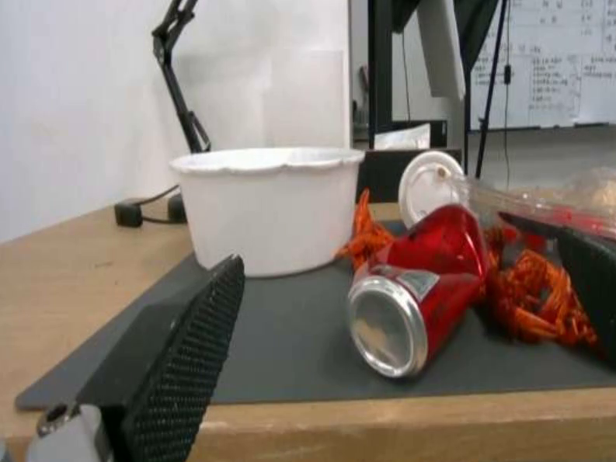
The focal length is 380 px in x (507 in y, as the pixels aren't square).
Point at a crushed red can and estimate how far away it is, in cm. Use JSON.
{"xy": [412, 293], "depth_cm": 22.3}
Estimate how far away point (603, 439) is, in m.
0.21
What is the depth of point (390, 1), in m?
0.92
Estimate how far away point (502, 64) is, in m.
2.43
